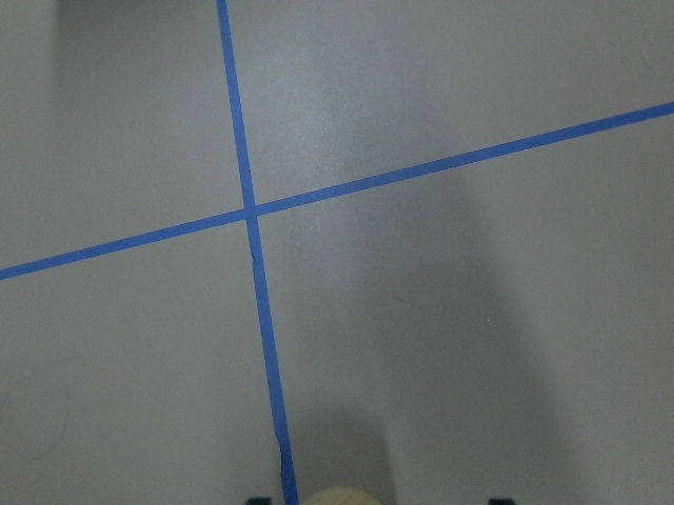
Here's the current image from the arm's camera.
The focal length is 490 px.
(1) What's the camera's distance to the point at (43, 19)? Give it in inches. Just the number.
Solution: 20.8
(2) What's the distance from my viewpoint to the point at (462, 264)? Give it in inches. Just the number.
Solution: 14.7
(3) Give the depth of the point at (82, 305) relative to the camera. Give it in inches. Just the number.
Solution: 16.2
(4) Give me the depth of the point at (289, 399). Give it in inches. Just the number.
Solution: 14.2
